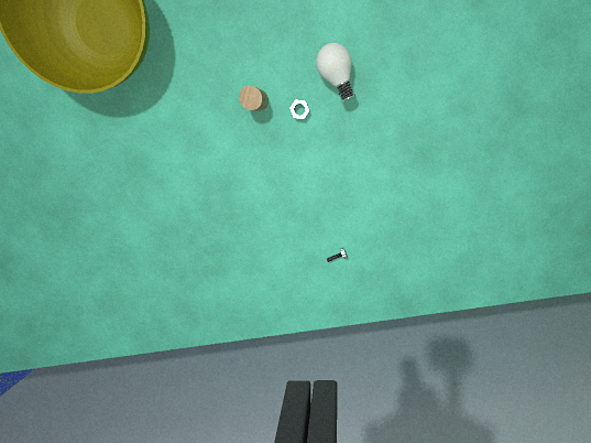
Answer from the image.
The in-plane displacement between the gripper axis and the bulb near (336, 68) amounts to 0.005 m to the right and 0.141 m up.
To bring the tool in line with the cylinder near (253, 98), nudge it left.
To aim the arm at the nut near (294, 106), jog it 0.043 m to the left and 0.106 m up.
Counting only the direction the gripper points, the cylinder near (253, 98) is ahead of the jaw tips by 0.296 m.
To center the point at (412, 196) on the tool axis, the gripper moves 0.096 m to the right and 0.002 m up.
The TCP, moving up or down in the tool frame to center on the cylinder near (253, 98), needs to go 0.113 m up.
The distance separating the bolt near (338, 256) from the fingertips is 0.325 m.
